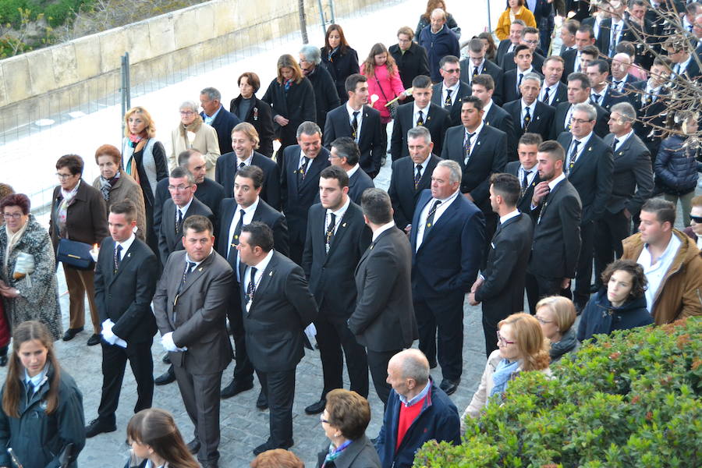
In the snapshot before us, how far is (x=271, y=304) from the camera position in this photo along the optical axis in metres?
14.5

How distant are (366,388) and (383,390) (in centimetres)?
111

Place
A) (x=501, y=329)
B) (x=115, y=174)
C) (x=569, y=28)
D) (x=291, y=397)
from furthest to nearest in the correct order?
(x=569, y=28) → (x=115, y=174) → (x=291, y=397) → (x=501, y=329)

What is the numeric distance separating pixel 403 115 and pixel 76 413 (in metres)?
9.69

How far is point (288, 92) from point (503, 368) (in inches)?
459

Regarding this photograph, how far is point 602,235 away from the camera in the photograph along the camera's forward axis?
19656 mm

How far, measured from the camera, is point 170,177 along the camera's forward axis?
17062 millimetres

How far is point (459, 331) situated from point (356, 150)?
7.84 feet

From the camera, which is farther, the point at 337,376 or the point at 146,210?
the point at 146,210

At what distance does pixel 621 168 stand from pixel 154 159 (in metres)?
5.11

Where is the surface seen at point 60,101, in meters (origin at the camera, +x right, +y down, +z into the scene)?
(-3.74, -1.70, 23.31)

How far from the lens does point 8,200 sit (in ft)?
55.0

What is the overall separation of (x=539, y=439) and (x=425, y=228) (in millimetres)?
7734

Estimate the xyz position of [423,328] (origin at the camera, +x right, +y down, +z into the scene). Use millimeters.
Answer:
(678, 891, 17016)

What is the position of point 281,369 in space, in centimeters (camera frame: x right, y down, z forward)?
(-56, 109, 1460)

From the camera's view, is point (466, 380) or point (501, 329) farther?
point (466, 380)

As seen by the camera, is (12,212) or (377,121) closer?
(12,212)

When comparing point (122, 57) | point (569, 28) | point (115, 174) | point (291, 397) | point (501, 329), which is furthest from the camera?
point (569, 28)

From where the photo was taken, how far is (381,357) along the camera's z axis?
49.1ft

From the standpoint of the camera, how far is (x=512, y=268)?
15687 mm

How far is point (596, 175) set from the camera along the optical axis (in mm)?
18469

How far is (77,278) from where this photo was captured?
62.5 feet

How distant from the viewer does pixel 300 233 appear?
19.4m
